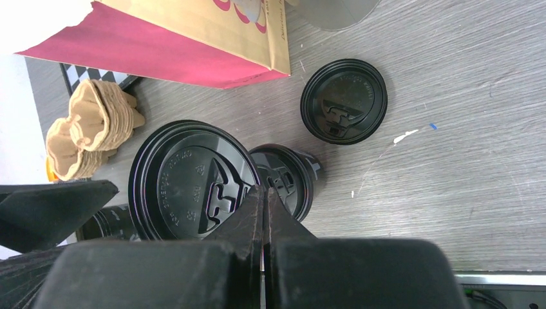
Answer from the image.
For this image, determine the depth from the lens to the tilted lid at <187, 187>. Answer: 17.5 centimeters
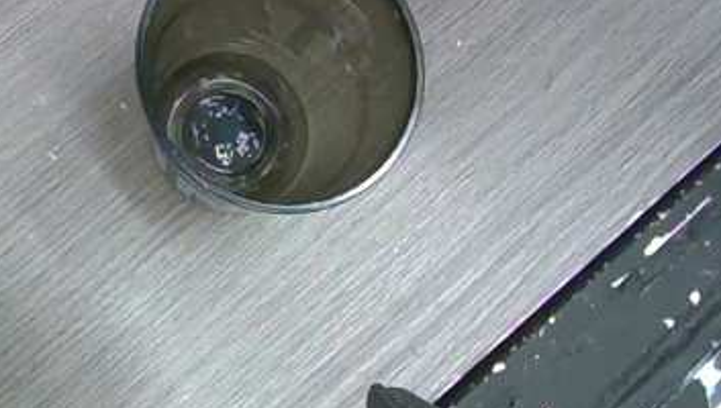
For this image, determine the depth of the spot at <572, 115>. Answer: 40.9 centimeters
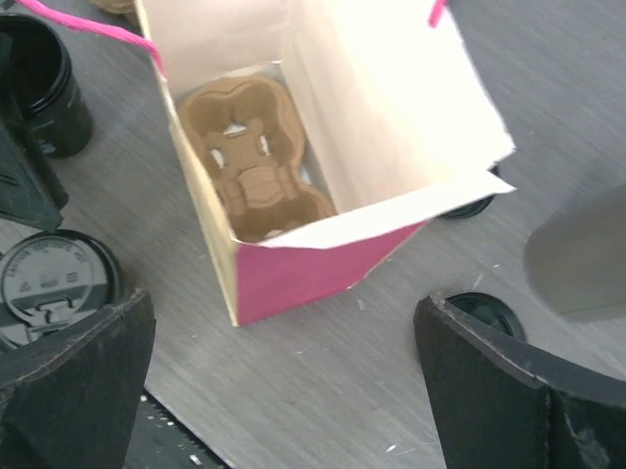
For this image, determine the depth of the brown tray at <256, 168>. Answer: 42.2 centimeters
